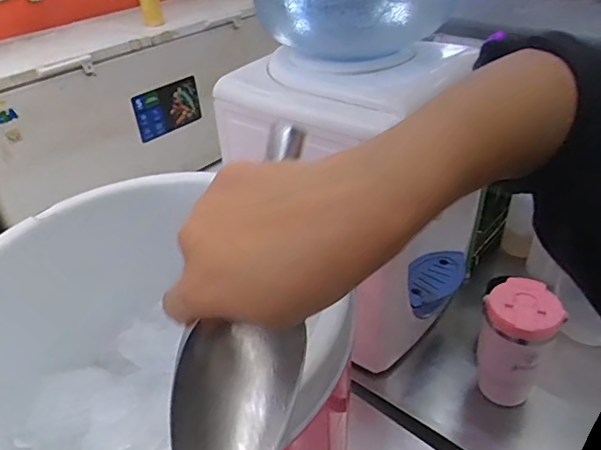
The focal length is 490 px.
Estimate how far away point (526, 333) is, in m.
0.650
